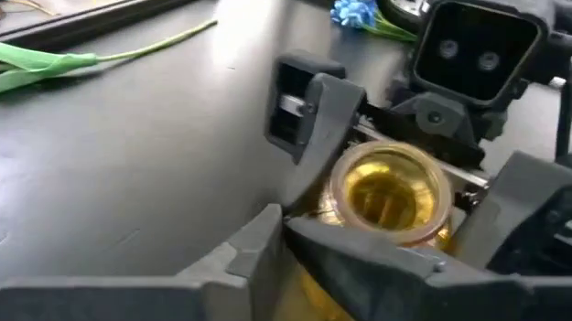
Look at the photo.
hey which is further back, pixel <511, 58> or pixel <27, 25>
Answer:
pixel <27, 25>
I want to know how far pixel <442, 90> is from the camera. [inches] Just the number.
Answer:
6
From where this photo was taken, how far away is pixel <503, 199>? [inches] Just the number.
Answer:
5
